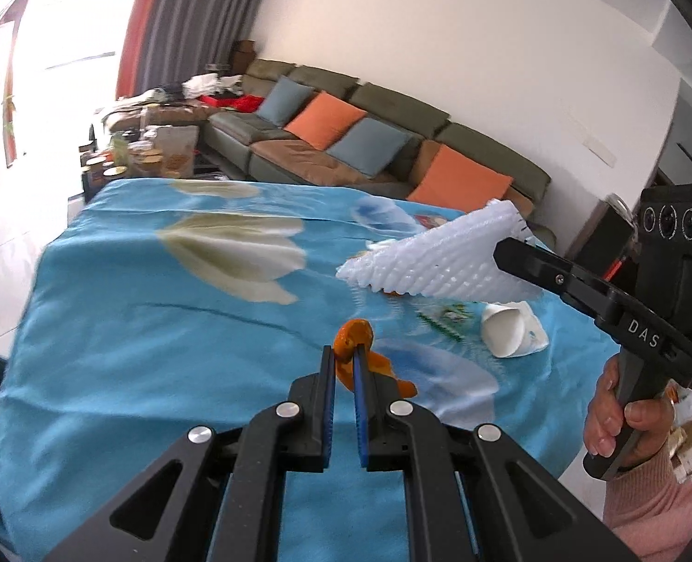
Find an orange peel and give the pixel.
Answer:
(352, 341)

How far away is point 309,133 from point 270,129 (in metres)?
0.25

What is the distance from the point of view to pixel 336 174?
1213 millimetres

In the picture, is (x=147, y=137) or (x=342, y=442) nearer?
(x=342, y=442)

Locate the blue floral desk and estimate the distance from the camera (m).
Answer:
[130, 334], 0.132 m

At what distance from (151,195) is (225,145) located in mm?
1523

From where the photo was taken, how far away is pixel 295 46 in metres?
1.69

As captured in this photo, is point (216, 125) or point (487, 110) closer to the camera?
point (487, 110)

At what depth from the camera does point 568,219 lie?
1061mm

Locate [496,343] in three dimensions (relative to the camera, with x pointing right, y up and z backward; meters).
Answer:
(0.135, -0.056, -0.227)

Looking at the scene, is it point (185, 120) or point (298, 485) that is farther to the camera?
point (185, 120)

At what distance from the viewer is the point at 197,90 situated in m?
1.63

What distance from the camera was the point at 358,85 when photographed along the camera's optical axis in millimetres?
1456

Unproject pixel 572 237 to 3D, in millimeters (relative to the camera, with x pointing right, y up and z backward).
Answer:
(1124, 210, -1073)

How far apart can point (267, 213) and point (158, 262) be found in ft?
0.41

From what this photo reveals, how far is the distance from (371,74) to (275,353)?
6.084ft

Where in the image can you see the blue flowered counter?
[153,353]

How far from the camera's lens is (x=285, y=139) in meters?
1.40

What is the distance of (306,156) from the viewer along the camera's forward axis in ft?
4.23

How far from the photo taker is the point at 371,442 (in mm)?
69

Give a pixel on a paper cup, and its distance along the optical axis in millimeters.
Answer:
(513,327), 219 millimeters
